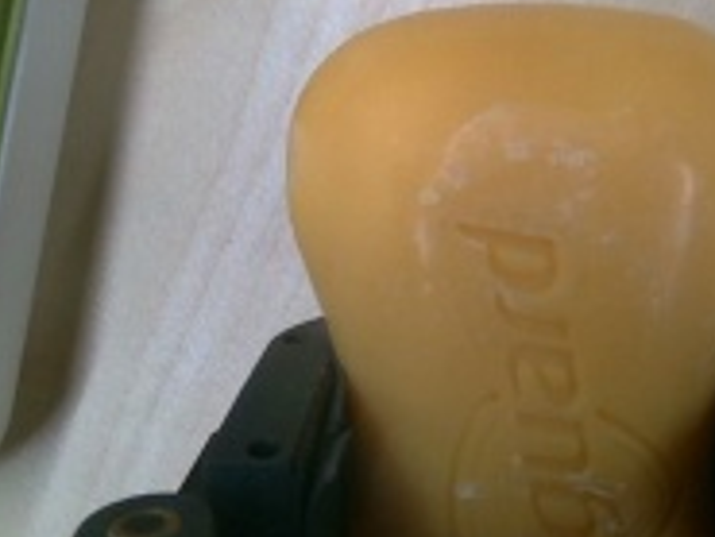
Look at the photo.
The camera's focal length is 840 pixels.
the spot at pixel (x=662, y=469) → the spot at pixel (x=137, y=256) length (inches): 4.1
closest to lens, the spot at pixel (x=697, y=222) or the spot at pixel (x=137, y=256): spot at pixel (x=697, y=222)
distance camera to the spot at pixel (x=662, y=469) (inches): 3.0
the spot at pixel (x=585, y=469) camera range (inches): 3.0
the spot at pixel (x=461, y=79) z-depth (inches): 2.9
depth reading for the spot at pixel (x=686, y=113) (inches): 2.8
